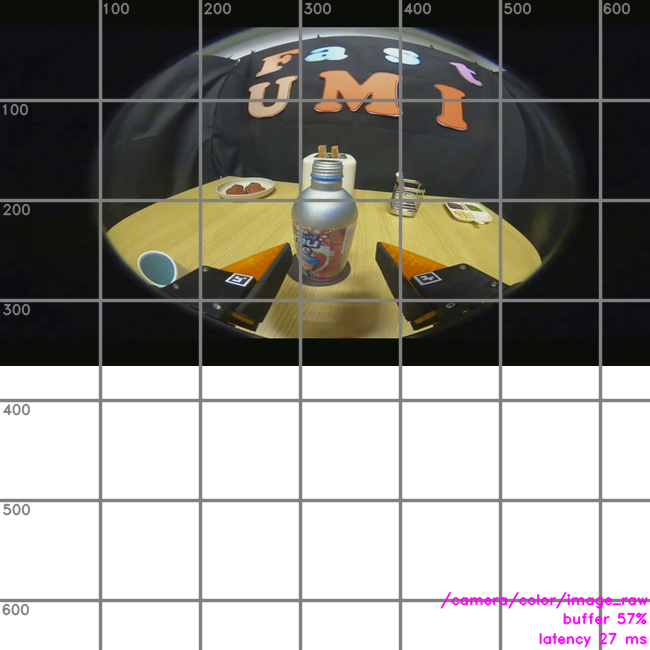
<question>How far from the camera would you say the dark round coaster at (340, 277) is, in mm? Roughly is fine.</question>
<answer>about 194 mm</answer>
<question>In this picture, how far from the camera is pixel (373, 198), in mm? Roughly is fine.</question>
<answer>about 516 mm</answer>
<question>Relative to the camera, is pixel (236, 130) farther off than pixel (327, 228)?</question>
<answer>yes</answer>
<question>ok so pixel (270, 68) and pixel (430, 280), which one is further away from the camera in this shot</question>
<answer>pixel (270, 68)</answer>
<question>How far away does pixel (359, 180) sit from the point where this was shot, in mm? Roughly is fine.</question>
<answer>about 708 mm</answer>
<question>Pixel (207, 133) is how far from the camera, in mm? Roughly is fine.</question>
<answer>about 692 mm</answer>
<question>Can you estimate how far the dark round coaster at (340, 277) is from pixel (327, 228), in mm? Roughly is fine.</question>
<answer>about 115 mm</answer>
